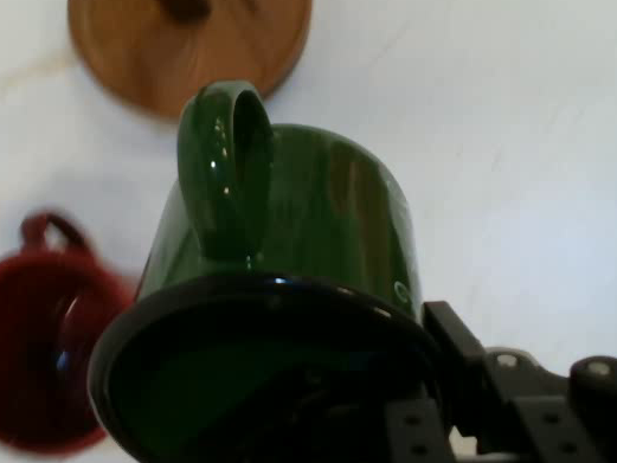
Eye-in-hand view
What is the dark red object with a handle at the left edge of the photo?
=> A red mug.
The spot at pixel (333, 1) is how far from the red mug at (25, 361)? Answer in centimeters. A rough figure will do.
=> 27 cm
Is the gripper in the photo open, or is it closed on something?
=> The gripper appears to be closed on the rim of the green mug.
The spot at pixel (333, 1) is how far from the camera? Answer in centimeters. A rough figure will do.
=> 42 cm
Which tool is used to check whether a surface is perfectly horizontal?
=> A spirit level.
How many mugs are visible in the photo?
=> Two mugs.
